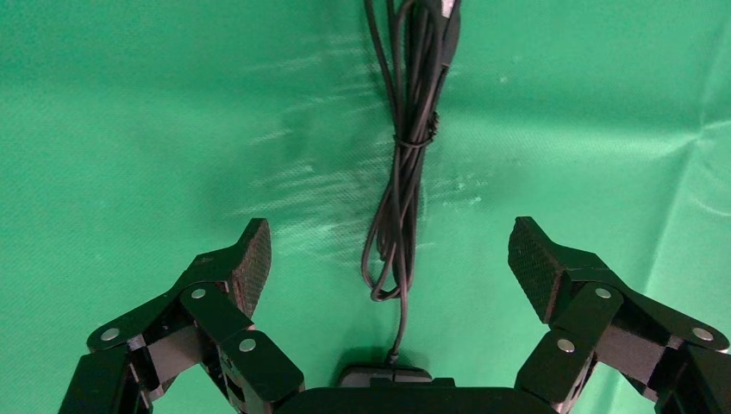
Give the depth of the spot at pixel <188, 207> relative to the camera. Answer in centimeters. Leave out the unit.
16
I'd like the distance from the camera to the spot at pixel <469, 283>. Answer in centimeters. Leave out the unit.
20
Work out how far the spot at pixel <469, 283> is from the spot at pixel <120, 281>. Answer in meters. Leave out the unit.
0.17
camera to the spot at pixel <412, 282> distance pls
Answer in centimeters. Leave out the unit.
19
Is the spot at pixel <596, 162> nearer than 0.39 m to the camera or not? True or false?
True
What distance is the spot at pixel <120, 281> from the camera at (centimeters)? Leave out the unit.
16
